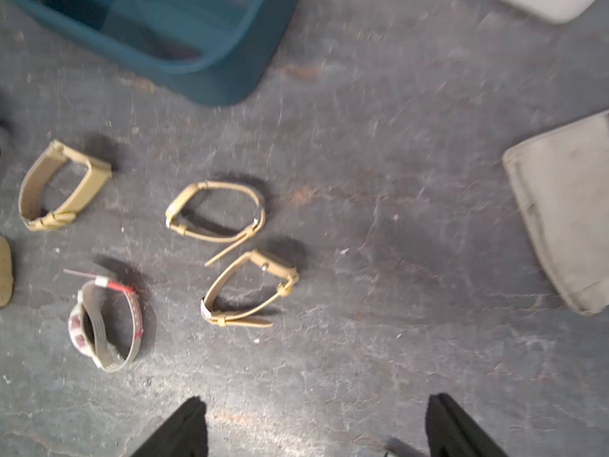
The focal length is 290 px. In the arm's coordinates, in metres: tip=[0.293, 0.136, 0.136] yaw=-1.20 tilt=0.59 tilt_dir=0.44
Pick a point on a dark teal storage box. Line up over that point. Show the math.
Dark teal storage box: pixel (200, 46)
Going straight down, the gripper lands at: (324, 347)
Offset right in the image: about -0.108 m
Offset up in the image: about 0.236 m
Image right, in the arm's axes = (cos(yaw), sin(yaw)) = (cos(-1.20), sin(-1.20)) = (0.362, -0.932)
Image up, in the arm's axes = (-sin(yaw), cos(yaw)) = (0.932, 0.362)
Move = offset right * image right + offset up * image up = -0.108 * (0.362, -0.932) + 0.236 * (0.932, 0.362) = (0.181, 0.186) m
New position = tip + move = (0.293, 0.136) + (0.181, 0.186) = (0.474, 0.322) m
Length of the move = sqrt(0.181^2 + 0.186^2) = 0.260 m
Lined up before the move (within 0.02 m)? 0.260 >= 0.02, so no
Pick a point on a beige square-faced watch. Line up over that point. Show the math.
Beige square-faced watch: pixel (58, 153)
Going straight down, the gripper lands at: (324, 347)
Offset right in the image: about -0.215 m
Offset up in the image: about 0.143 m
Image right, in the arm's axes = (cos(yaw), sin(yaw)) = (cos(-1.20), sin(-1.20)) = (0.362, -0.932)
Image up, in the arm's axes = (-sin(yaw), cos(yaw)) = (0.932, 0.362)
Move = offset right * image right + offset up * image up = -0.215 * (0.362, -0.932) + 0.143 * (0.932, 0.362) = (0.055, 0.252) m
New position = tip + move = (0.293, 0.136) + (0.055, 0.252) = (0.348, 0.388) m
Length of the move = sqrt(0.055^2 + 0.252^2) = 0.258 m
Lined up before the move (within 0.02 m)? 0.258 >= 0.02, so no
